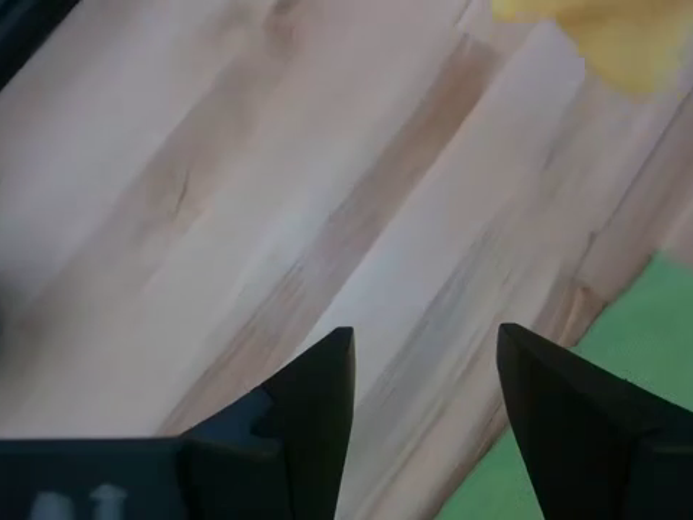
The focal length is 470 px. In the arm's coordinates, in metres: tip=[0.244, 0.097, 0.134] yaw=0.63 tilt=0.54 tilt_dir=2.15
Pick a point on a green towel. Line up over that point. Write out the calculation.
Green towel: pixel (673, 338)
Where the gripper would land: (393, 351)
Offset right in the picture ≈ 0.150 m
Offset up in the picture ≈ 0.006 m
Picture right, in the arm's axes = (cos(yaw), sin(yaw)) = (cos(0.63), sin(0.63)) = (0.808, 0.589)
Picture up, in the arm's axes = (-sin(yaw), cos(yaw)) = (-0.589, 0.808)
Move = offset right × picture right + offset up × picture up = 0.150 × (0.808, 0.589) + 0.006 × (-0.589, 0.808) = (0.118, 0.093) m
New position = tip + move = (0.244, 0.097) + (0.118, 0.093) = (0.362, 0.190) m
Length of the move = √(0.118² + 0.093²) = 0.150 m
Lined up already (within 0.02 m)? 0.150 ≥ 0.02, so no
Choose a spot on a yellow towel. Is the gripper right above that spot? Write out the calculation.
Yellow towel: pixel (628, 33)
Where the gripper would land: (393, 351)
Offset right in the picture ≈ 0.142 m
Offset up in the picture ≈ 0.185 m
Picture right, in the arm's axes = (cos(yaw), sin(yaw)) = (cos(0.63), sin(0.63)) = (0.808, 0.589)
Picture up, in the arm's axes = (-sin(yaw), cos(yaw)) = (-0.589, 0.808)
Move = offset right × picture right + offset up × picture up = 0.142 × (0.808, 0.589) + 0.185 × (-0.589, 0.808) = (0.006, 0.233) m
New position = tip + move = (0.244, 0.097) + (0.006, 0.233) = (0.250, 0.330) m
Length of the move = √(0.006² + 0.233²) = 0.233 m
Lined up (within 0.02 m)? 0.233 ≥ 0.02, so no
